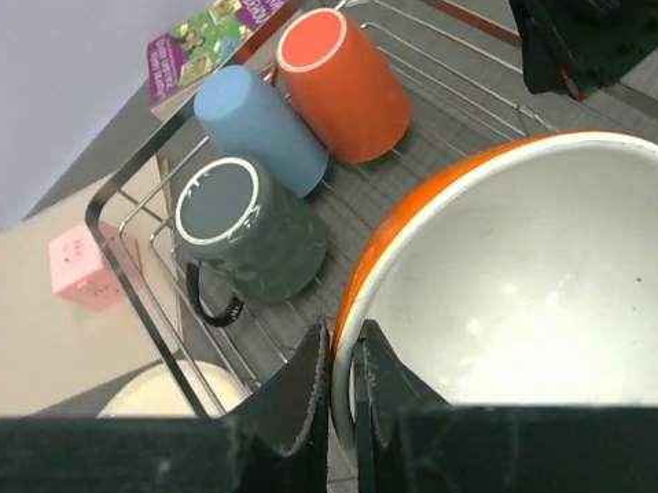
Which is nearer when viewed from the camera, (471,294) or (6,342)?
(471,294)

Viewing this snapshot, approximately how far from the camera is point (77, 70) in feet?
2.163

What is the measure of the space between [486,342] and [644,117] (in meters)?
0.300

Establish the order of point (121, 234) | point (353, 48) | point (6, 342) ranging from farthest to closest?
point (6, 342), point (121, 234), point (353, 48)

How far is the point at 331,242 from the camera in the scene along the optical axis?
460 mm

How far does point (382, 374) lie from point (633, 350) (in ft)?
0.357

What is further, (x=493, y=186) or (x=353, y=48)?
(x=353, y=48)

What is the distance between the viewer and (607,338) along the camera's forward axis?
17.1cm

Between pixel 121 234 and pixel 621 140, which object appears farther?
pixel 121 234

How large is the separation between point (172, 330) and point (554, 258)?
39.7 cm

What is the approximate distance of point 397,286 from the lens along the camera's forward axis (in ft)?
0.597

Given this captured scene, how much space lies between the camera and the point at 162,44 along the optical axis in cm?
67.5

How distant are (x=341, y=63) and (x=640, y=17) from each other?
0.194 meters

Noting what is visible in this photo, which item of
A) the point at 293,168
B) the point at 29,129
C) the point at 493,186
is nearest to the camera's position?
the point at 493,186

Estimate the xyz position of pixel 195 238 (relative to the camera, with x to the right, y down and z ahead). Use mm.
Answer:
(-91, -5, 378)

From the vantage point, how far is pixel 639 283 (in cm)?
16.1

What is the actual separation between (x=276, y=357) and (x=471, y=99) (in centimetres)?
27.7

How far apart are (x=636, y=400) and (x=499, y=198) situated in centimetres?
7.7

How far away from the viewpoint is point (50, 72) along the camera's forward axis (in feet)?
2.109

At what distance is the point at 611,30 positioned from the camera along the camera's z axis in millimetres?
249

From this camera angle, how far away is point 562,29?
248 millimetres

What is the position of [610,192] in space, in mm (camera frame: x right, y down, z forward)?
(80, -15, 149)

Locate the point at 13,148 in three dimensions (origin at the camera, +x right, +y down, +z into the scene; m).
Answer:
(-0.373, -0.115, 0.659)
